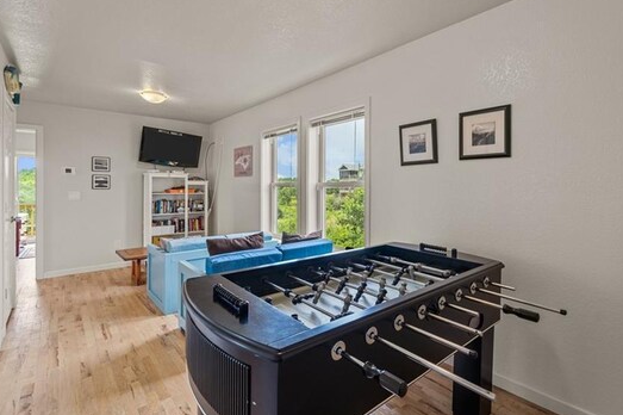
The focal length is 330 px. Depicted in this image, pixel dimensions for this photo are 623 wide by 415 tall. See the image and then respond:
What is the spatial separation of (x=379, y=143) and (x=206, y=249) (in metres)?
1.90

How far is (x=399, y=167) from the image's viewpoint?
103 inches

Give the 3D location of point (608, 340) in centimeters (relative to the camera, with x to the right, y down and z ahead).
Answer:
(154, 69, 163)

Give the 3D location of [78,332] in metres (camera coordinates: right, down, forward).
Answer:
(-1.98, 1.06, 3.01)

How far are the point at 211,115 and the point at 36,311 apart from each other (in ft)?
10.4

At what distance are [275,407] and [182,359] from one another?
6.39ft

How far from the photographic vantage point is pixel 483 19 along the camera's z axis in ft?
6.69

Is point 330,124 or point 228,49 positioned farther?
point 330,124

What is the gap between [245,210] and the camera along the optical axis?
16.0 ft

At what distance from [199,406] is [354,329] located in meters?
0.60

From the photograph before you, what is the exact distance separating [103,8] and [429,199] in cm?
250

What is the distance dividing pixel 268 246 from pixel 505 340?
196 cm

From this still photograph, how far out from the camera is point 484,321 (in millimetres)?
1523

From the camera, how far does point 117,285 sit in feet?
14.3

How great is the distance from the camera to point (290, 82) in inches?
138

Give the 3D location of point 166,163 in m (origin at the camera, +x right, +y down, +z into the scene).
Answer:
(-2.32, -0.71, 5.50)

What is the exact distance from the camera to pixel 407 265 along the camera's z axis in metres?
1.90

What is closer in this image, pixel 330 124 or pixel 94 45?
pixel 94 45

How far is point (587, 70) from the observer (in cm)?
163

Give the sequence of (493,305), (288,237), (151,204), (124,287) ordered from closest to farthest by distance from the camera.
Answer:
(493,305) → (288,237) → (124,287) → (151,204)

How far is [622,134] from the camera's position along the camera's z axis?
154cm

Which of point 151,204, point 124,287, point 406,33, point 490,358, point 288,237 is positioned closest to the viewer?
point 490,358

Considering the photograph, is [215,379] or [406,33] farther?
[406,33]
